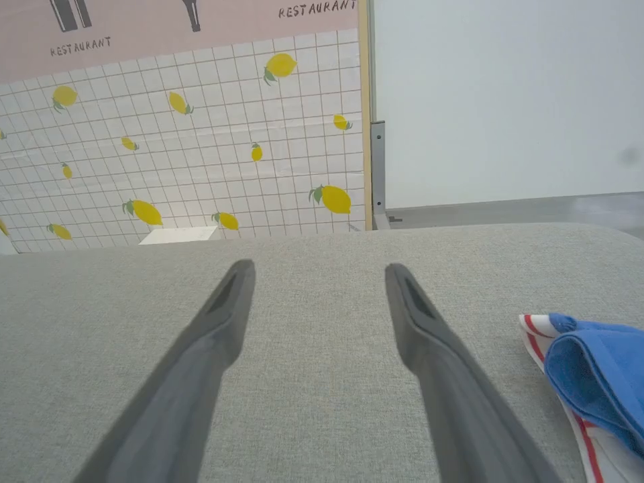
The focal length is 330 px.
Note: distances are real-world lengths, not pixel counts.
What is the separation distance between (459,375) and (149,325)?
0.318 metres

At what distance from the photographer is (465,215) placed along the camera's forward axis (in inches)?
45.80

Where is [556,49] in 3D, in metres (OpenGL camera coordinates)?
(0.645, 0.529, -0.906)

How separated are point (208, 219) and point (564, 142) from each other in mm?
1124

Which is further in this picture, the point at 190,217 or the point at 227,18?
the point at 190,217

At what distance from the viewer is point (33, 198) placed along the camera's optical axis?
101.8 centimetres

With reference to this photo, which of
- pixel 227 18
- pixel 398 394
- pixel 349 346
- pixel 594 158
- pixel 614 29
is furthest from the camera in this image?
pixel 594 158

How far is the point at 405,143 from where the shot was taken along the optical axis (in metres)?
1.051

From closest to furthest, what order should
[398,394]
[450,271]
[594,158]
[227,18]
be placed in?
[398,394], [450,271], [227,18], [594,158]

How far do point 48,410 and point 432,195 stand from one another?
110.7 cm

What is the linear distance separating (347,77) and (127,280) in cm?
67.4

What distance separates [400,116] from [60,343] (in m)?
0.985

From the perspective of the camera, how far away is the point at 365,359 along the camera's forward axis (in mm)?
261

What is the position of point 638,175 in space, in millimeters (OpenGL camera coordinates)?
(1020, 213, -1068)

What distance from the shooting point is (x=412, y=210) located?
1173mm

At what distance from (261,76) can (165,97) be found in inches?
10.32

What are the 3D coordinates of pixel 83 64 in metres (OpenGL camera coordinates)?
(-0.611, 0.455, -0.801)

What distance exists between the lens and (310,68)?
79.3 cm

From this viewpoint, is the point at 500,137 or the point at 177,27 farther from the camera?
the point at 500,137

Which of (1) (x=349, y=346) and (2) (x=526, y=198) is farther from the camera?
(2) (x=526, y=198)

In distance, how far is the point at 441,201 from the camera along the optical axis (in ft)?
3.753

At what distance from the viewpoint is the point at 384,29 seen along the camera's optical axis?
0.901 m

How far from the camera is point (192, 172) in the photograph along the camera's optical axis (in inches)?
37.11
